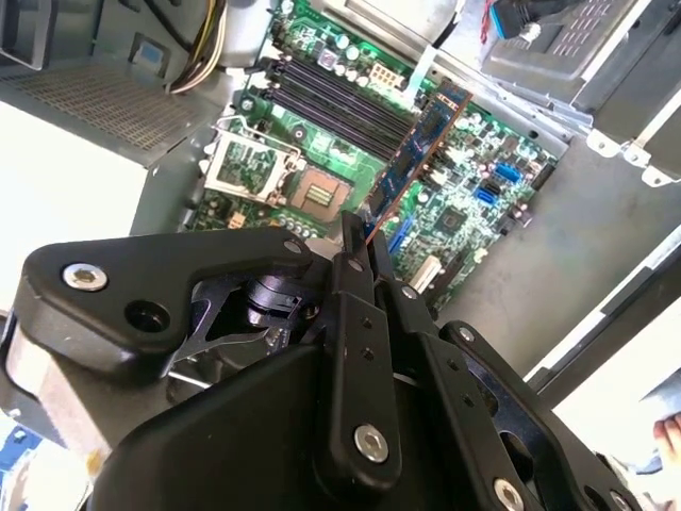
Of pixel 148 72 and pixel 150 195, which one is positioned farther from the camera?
pixel 148 72

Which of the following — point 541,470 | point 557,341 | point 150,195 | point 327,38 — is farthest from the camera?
point 327,38

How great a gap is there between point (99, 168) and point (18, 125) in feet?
0.12

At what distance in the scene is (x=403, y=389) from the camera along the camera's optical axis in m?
0.09

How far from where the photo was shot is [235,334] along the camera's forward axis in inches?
4.39

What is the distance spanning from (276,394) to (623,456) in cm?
115.6

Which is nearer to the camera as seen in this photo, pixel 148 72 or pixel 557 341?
pixel 557 341

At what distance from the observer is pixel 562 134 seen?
1.111ft

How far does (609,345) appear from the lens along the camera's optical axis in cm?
22.7

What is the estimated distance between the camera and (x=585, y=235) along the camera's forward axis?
28.5 cm

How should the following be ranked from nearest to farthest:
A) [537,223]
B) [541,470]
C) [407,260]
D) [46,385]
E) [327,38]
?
[46,385] → [541,470] → [327,38] → [537,223] → [407,260]

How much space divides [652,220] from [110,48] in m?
0.38

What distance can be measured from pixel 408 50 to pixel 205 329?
0.905 feet

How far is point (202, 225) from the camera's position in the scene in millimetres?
362

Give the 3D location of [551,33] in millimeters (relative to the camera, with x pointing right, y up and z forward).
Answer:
(117, 122, 229)

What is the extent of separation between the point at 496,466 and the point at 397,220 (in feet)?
0.95

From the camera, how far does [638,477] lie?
94.3 centimetres

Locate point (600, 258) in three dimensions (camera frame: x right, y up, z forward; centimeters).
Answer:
(16.7, -0.2, 26.7)

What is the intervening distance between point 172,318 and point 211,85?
289 millimetres

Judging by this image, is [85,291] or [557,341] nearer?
[85,291]

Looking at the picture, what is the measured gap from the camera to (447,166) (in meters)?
0.32

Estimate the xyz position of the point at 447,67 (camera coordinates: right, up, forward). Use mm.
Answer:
(82, 141, 316)

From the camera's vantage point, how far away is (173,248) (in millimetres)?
89
